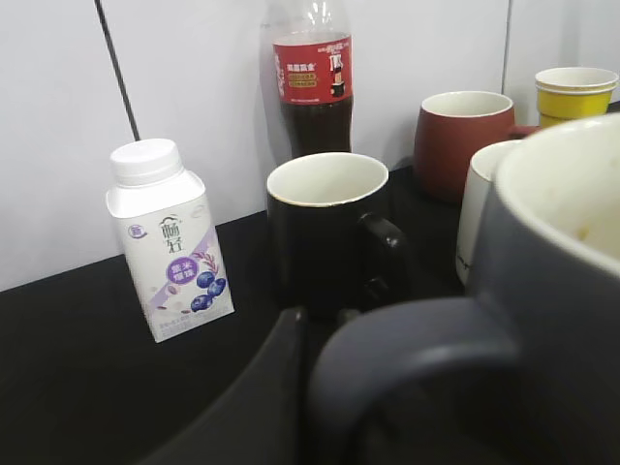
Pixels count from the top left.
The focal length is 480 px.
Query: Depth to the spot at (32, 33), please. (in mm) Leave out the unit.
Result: 334
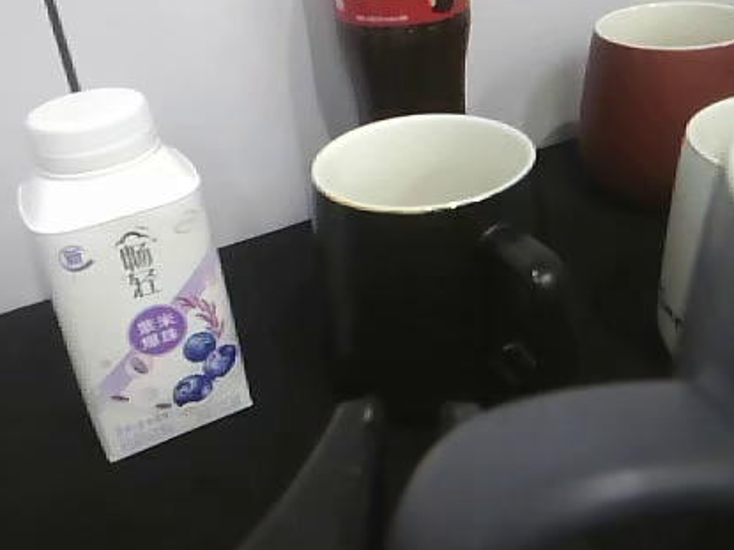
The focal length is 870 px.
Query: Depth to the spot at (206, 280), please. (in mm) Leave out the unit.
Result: 302
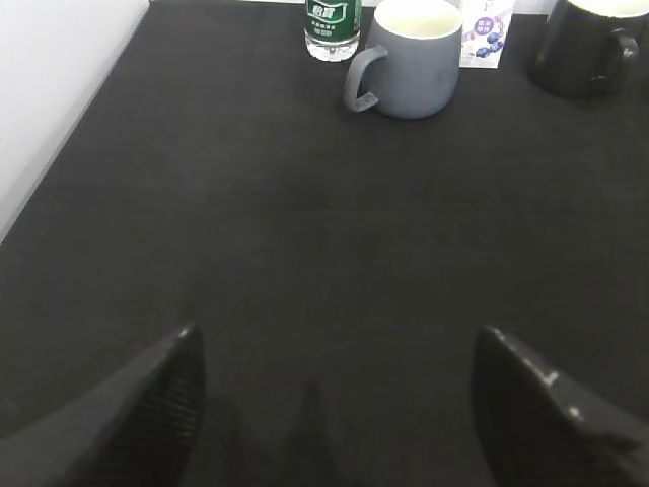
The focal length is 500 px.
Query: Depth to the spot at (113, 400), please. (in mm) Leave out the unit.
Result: 74
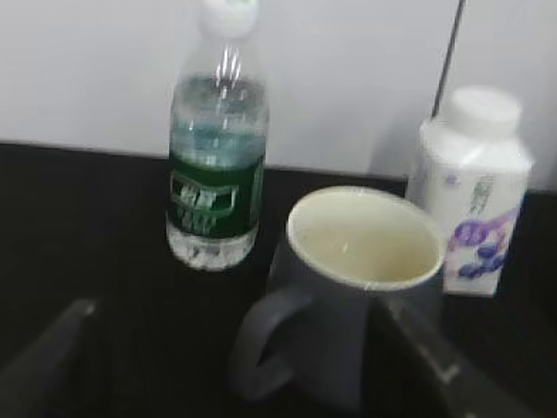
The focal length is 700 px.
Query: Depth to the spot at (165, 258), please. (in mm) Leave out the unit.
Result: 439
